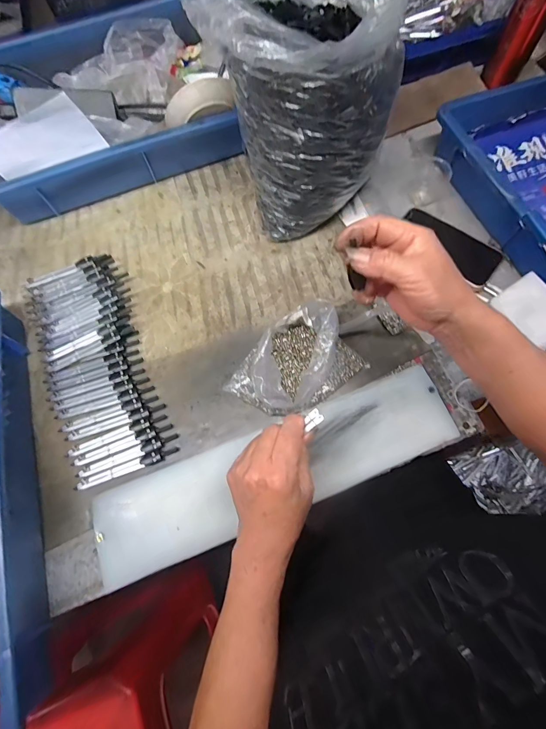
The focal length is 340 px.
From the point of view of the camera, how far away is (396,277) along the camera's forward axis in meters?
0.252

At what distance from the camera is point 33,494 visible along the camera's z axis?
372mm

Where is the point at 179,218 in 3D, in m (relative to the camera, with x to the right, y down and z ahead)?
(-0.139, -0.219, 0.504)

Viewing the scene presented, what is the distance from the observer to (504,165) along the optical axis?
1.654 ft

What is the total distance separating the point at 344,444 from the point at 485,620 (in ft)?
0.652

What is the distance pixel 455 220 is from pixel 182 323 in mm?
425

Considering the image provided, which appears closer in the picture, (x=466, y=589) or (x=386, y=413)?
(x=466, y=589)

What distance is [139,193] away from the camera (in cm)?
51.8

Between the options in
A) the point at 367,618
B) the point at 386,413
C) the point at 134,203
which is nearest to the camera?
the point at 367,618

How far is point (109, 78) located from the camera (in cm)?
47.3

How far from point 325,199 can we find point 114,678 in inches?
28.02

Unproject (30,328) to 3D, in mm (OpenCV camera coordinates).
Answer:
(-316, -49, 452)

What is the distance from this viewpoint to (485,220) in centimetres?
46.6

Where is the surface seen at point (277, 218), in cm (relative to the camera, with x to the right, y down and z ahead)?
(0.6, -20.0, 45.6)

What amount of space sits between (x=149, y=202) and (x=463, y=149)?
451 mm

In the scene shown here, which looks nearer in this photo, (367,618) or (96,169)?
(367,618)

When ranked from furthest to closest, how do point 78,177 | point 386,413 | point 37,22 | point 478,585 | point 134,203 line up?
point 37,22
point 134,203
point 78,177
point 386,413
point 478,585

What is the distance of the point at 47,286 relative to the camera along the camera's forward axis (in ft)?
1.507

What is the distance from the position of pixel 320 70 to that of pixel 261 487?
367mm

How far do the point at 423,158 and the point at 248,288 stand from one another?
354 mm

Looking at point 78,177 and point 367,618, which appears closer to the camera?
point 367,618

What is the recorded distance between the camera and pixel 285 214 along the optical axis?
1.439 feet

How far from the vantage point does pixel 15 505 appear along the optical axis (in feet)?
1.104
